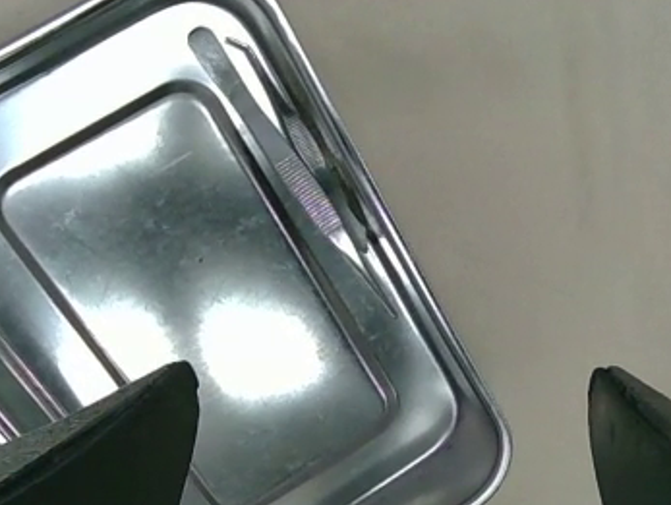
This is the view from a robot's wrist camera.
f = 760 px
[INFO] lens-to-surface at <132, 362> distance: 31.7 cm
[INFO] point-to-point distance the surface at <204, 298>–the surface at <132, 362>: 3.9 cm
[INFO] camera-to-surface at <132, 281> distance: 31.1 cm
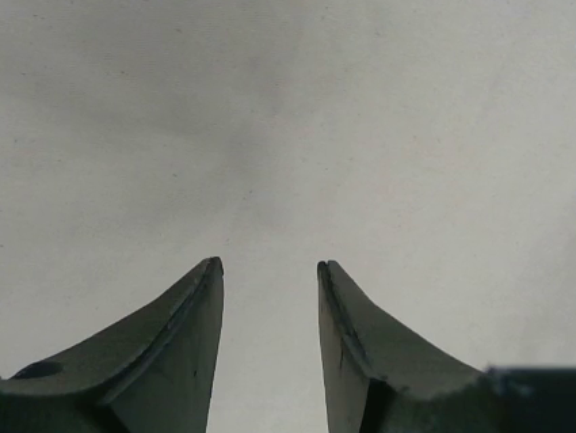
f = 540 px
[INFO] lens-to-surface at <475, 333> distance: 31.8 cm
[INFO] point-to-point distance the surface at <114, 283>–the surface at <251, 182>: 6.8 cm
[INFO] camera-to-surface at <144, 277> distance: 21.3 cm
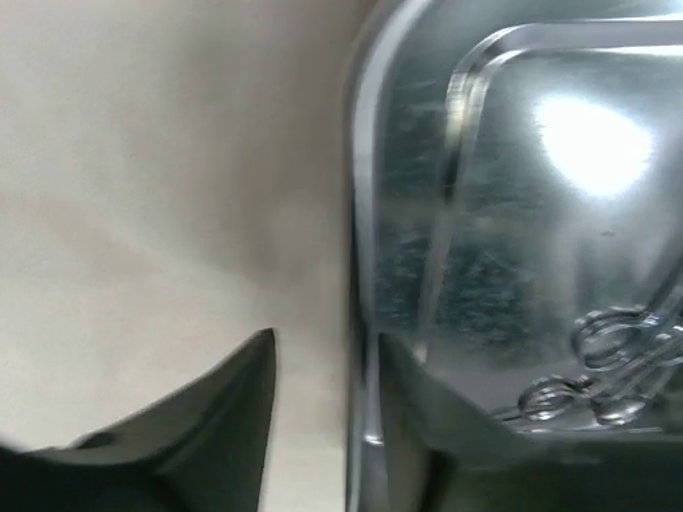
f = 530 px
[INFO] lens-to-surface at <443, 150> distance: 13.4 cm
[INFO] point-to-point distance the surface at <533, 193>–the surface at <408, 479>: 9.1 cm
[INFO] camera-to-surface at <408, 479> distance: 8.2 cm
